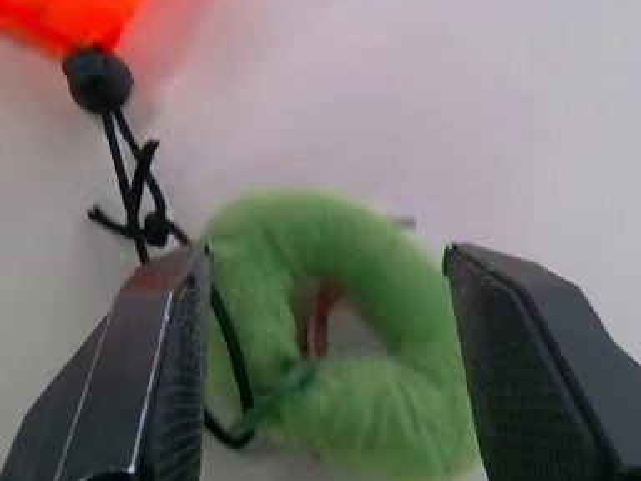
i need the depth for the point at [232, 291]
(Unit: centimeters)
13.9 cm
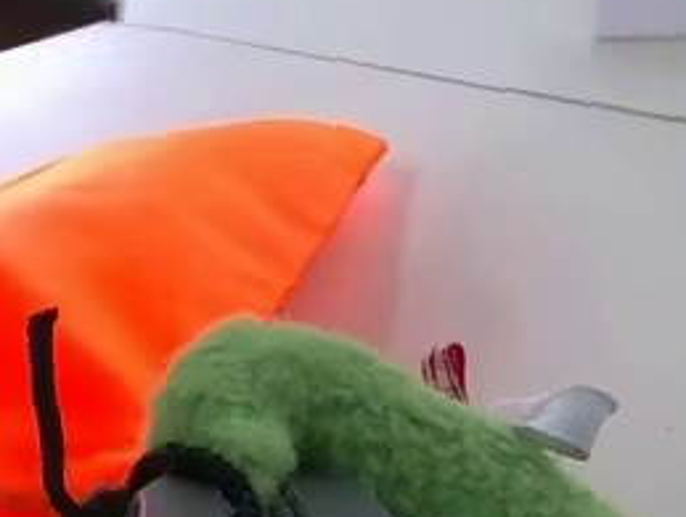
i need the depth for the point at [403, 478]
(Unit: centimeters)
9.8 cm
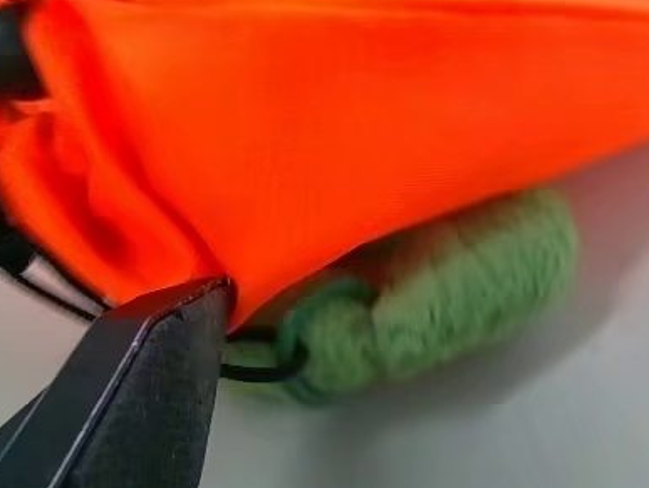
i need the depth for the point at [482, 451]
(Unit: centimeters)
11.6 cm
